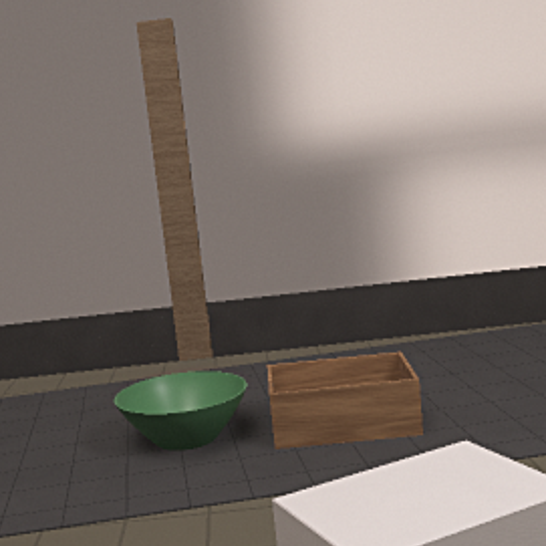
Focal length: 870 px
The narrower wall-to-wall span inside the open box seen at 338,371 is 8 cm.
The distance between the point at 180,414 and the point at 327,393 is 11 cm.
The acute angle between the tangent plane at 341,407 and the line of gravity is 0°.
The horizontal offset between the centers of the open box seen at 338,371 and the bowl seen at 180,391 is 13 cm.
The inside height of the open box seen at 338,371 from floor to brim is 4 cm.
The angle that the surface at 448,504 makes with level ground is 0°.
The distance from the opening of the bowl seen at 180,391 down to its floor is 4 cm.
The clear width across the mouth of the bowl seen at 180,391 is 11 cm.
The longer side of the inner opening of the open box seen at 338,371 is 11 cm.
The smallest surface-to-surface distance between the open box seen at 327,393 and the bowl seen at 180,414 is 2 cm.
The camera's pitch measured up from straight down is 80°.
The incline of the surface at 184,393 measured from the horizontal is 55°.
